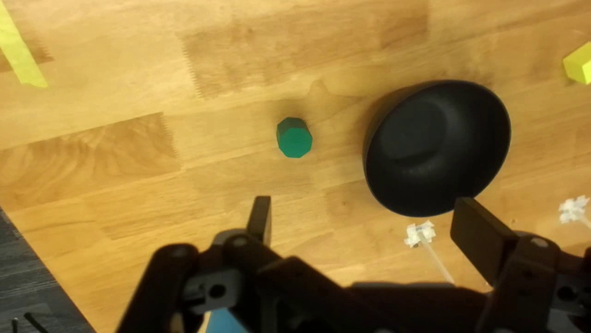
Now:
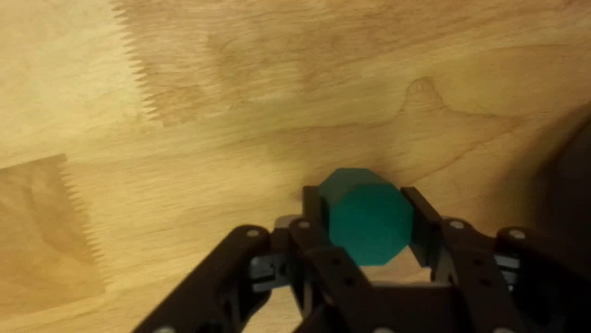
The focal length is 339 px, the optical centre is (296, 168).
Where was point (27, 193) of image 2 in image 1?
[146, 128]
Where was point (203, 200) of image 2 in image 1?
[222, 131]
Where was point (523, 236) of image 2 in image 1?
on the gripper
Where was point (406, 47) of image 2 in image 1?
[310, 67]
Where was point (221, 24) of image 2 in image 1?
[229, 57]
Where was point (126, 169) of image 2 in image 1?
[189, 118]
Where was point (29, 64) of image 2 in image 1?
[147, 74]
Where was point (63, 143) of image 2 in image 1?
[162, 107]
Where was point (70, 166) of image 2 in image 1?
[165, 116]
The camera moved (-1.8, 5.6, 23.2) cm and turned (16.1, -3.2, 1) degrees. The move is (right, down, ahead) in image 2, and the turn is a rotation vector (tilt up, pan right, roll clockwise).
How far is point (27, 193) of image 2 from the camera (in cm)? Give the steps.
Match in image 1: (146, 128)
Lens distortion: small
Without the rotation = (146, 128) rotated by (-16.1, 3.2, -1) degrees = (167, 226)
Parallax in x = 167 - 27 = 140 px
Pixels from centre = 167 - 296 = -129 px
Depth = (focal length × move right - pixels from centre × move ahead) / parallax = (339 × (-1.8) - (-129) × 23.2) / 140 = (-610.2 - (-2992.8)) / 140 = 2382.6 / 140 = 17.0 cm
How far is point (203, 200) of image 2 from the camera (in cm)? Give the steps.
Match in image 1: (222, 131)
Lens distortion: small
Without the rotation = (222, 131) rotated by (-16.1, 3.2, -1) degrees = (241, 228)
Parallax in x = 241 - 203 = 38 px
Pixels from centre = 241 - 296 = -55 px
Depth = (focal length × move right - pixels from centre × move ahead) / parallax = (339 × (-1.8) - (-55) × 23.2) / 38 = (-610.2 - (-1276)) / 38 = 665.8 / 38 = 17.5 cm
